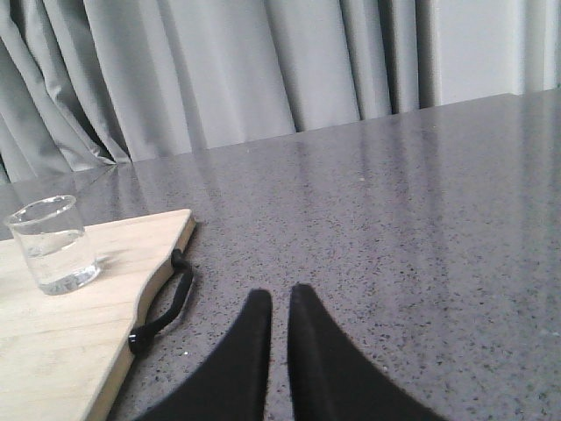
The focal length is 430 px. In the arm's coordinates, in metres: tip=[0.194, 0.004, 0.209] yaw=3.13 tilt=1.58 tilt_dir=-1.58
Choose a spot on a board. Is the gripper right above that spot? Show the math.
Board: pixel (67, 357)
Going straight down, the gripper lands at: (286, 318)
Gap right in the picture ≈ -0.141 m
Gap up in the picture ≈ 0.104 m (as if seen from straight overhead; perspective puts the point's pixel below the landing spot)
Picture right, in the arm's axes = (cos(yaw), sin(yaw)) = (cos(3.13), sin(3.13)) = (-1.000, 0.012)
Picture up, in the arm's axes = (-sin(yaw), cos(yaw)) = (-0.012, -1.000)
Move = gap right · picture right + gap up · picture up = -0.141 · (-1.000, 0.012) + 0.104 · (-0.012, -1.000) = (0.140, -0.106) m
Goal = tip + move = (0.194, 0.004) + (0.140, -0.106) = (0.334, -0.102) m
Distance to move = √(0.140² + (-0.106)²) = 0.176 m
Lined up (within 0.02 m)? 0.176 ≥ 0.02, so no
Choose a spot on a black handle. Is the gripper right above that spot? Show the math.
Black handle: pixel (141, 335)
Going straight down, the gripper lands at: (286, 318)
Gap right in the picture ≈ -0.104 m
Gap up in the picture ≈ 0.122 m (as if seen from straight overhead; perspective puts the point's pixel below the landing spot)
Picture right, in the arm's axes = (cos(yaw), sin(yaw)) = (cos(3.13), sin(3.13)) = (-1.000, 0.012)
Picture up, in the arm's axes = (-sin(yaw), cos(yaw)) = (-0.012, -1.000)
Move = gap right · picture right + gap up · picture up = -0.104 · (-1.000, 0.012) + 0.122 · (-0.012, -1.000) = (0.103, -0.123) m
Goal = tip + move = (0.194, 0.004) + (0.103, -0.123) = (0.297, -0.119) m
Distance to move = √(0.103² + (-0.123)²) = 0.160 m
Lined up (within 0.02 m)? 0.160 ≥ 0.02, so no
